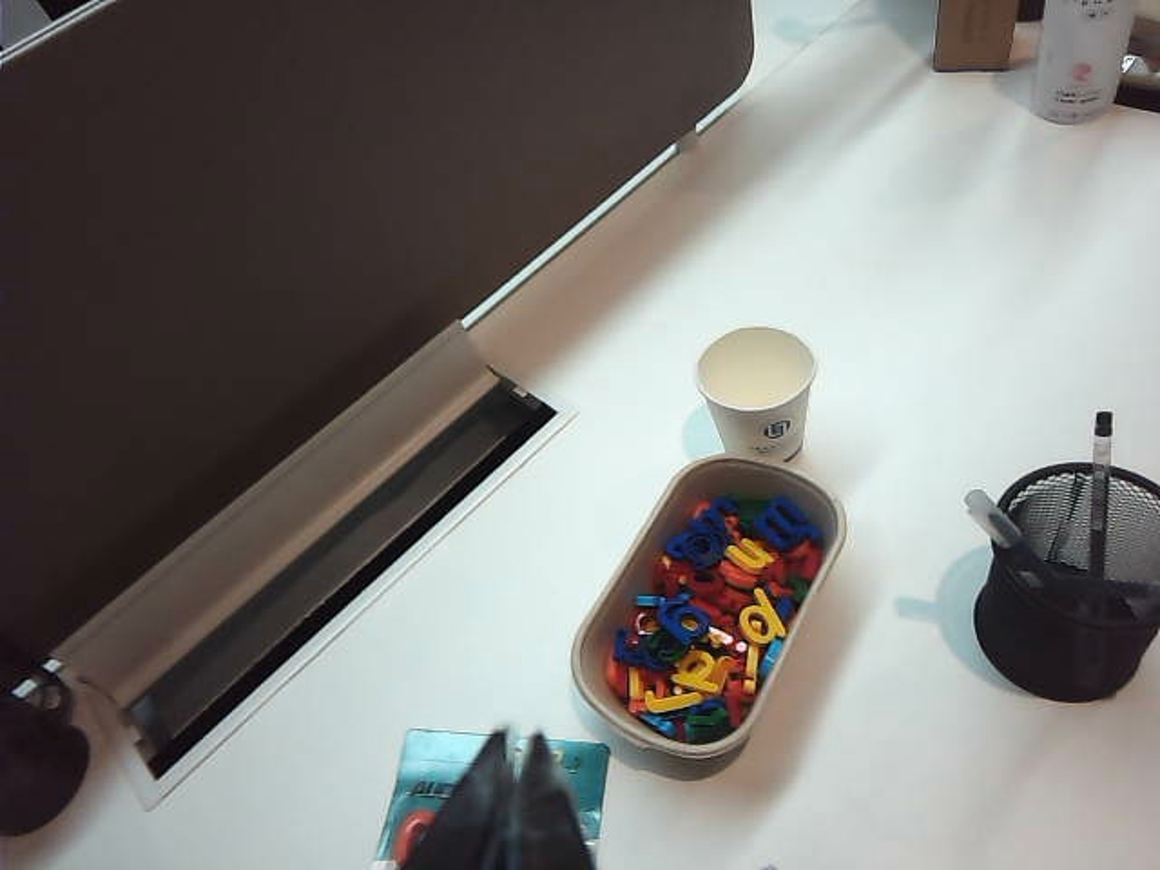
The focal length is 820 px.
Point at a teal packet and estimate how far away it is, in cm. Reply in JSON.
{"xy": [425, 800], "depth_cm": 48.6}
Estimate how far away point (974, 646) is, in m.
0.468
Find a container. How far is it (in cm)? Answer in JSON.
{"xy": [1070, 589], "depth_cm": 39.4}
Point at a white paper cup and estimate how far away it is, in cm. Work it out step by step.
Position in the image: (756, 390)
Opposite edges: (741, 453), (764, 327)
Span in pixels = sqrt((764 - 741)^2 + (453 - 327)^2) = 128 px
Actual span ≈ 8.4 cm
Distance from the camera = focal length * actual span / span in pixels = 820 * 8.4 / 128 = 53.8 cm
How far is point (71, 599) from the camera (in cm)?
57.5
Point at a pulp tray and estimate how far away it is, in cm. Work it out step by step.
Position in the image: (608, 628)
Opposite edges: (629, 755), (772, 464)
Span in pixels = sqrt((772 - 629)^2 + (755 - 464)^2) = 324 px
Actual span ≈ 19.6 cm
Distance from the camera = focal length * actual span / span in pixels = 820 * 19.6 / 324 = 49.6 cm
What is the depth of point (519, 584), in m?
0.563
